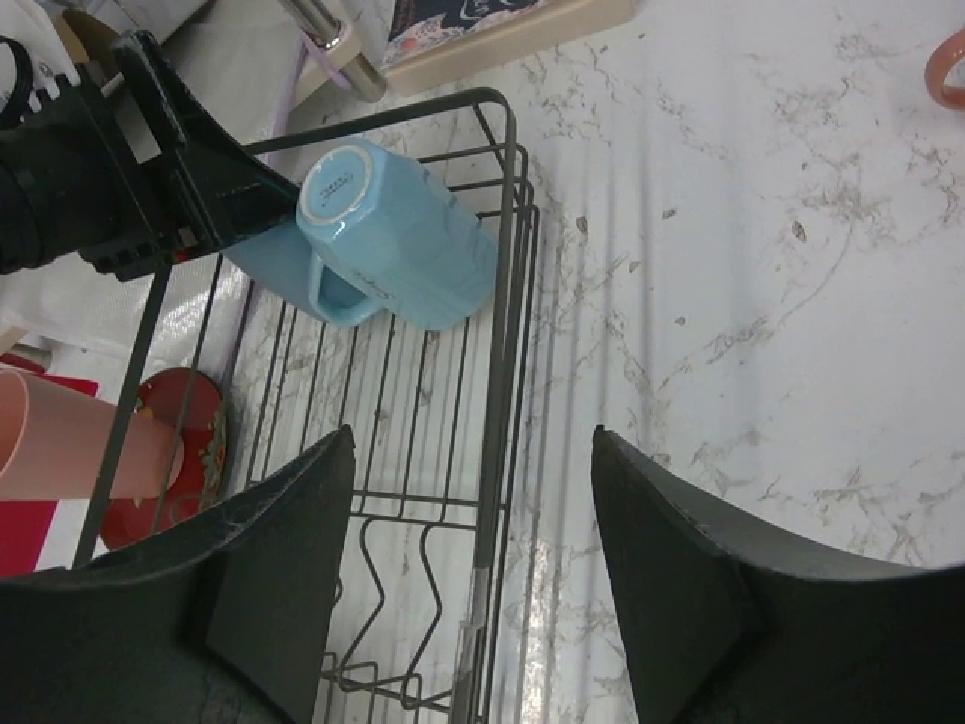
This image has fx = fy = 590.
- the light blue mug seen at (380, 237) lateral position vs fingertips: 4.7 centimetres to the left
- the tall salmon-pink ceramic tumbler lateral position vs fingertips: 27.3 centimetres to the left
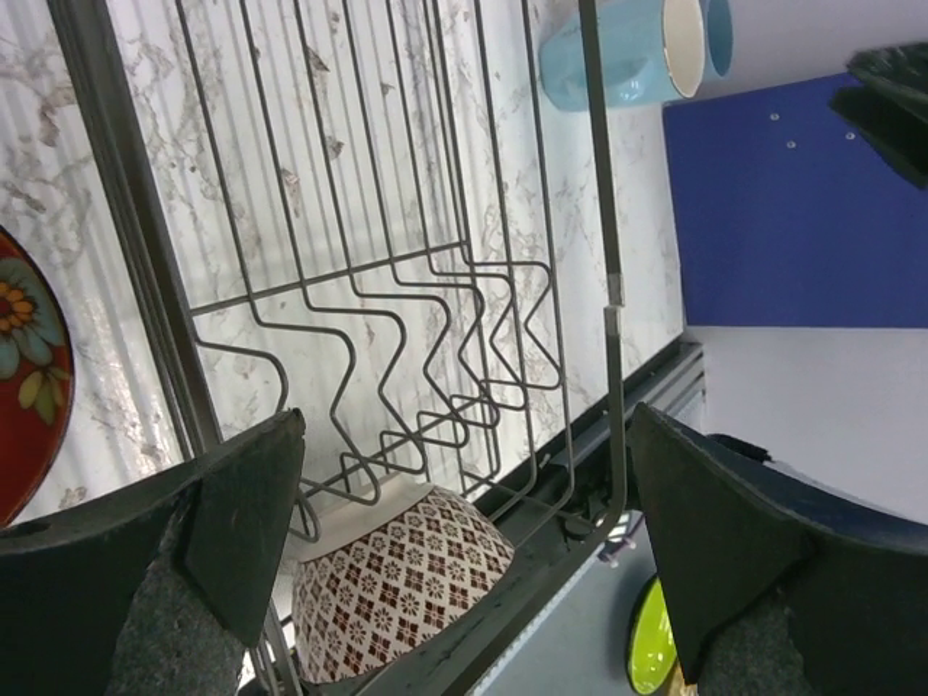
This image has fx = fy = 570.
- the light blue mug seen at (653, 39) lateral position vs fingertips: 12.8 centimetres to the right
- the rack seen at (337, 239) lateral position vs fingertips: 7.6 centimetres to the left
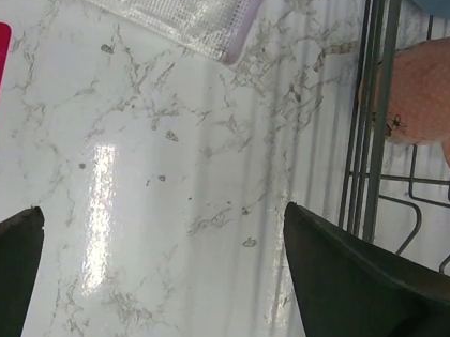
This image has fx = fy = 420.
- the pink mug lateral position vs fingertips: 15.0 centimetres to the right
